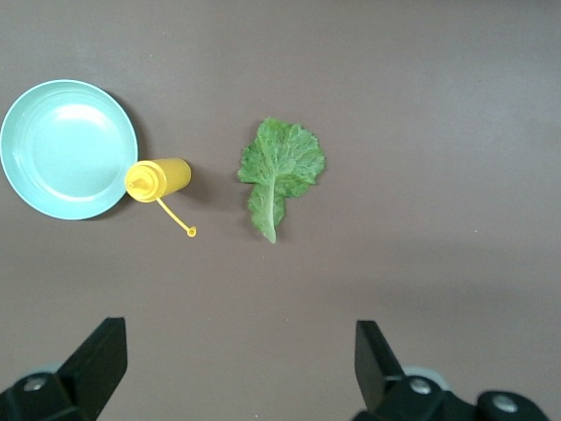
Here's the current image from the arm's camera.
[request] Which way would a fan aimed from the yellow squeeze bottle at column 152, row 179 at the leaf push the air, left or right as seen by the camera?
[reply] right
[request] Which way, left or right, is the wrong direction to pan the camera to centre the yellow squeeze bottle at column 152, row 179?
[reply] right
